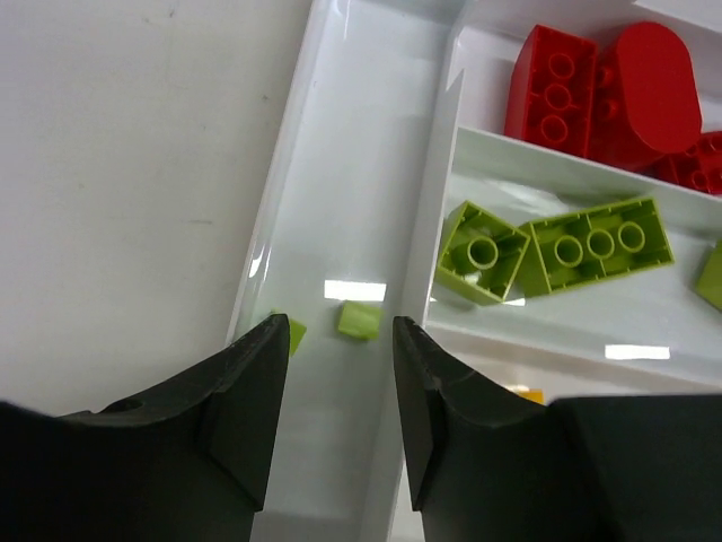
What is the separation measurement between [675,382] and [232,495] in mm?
211

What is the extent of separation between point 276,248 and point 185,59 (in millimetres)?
97

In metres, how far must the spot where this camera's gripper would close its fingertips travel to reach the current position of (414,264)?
0.05

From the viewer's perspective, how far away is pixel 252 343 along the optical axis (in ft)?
0.38

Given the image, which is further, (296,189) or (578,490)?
(296,189)

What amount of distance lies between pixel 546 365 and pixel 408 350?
0.11 metres

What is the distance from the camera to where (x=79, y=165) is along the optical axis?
0.602 feet

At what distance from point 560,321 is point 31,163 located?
23.8 centimetres

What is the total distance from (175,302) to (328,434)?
8.3 centimetres

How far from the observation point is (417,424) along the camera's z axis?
0.320 feet

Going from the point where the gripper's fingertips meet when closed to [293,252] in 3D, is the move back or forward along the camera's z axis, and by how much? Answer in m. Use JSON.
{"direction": "forward", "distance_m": 0.040}

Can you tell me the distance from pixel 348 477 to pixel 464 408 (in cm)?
12.3

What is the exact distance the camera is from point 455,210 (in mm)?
184

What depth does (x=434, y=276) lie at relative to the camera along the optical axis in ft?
0.59

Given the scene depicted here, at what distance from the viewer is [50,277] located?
6.90 inches

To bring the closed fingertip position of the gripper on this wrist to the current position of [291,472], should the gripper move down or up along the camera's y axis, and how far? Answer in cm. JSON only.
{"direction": "down", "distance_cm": 6.2}

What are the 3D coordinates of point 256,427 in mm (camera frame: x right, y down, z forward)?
(-25, 35, 104)

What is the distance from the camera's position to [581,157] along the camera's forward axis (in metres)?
0.19

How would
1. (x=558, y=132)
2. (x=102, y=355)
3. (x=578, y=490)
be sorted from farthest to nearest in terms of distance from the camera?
(x=558, y=132), (x=102, y=355), (x=578, y=490)

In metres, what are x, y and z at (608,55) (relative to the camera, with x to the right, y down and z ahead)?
(0.111, -0.100, 0.197)

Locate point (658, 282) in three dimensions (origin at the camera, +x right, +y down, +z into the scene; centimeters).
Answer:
(14.4, 0.3, 21.3)

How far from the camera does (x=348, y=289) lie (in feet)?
0.62

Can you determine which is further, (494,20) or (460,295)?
(494,20)

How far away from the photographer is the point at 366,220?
19.6 cm

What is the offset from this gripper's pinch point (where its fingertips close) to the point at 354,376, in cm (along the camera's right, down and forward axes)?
(0.2, 2.5, 3.5)

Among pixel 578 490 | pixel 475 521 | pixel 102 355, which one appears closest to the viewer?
pixel 578 490

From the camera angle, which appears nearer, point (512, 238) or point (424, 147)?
point (512, 238)
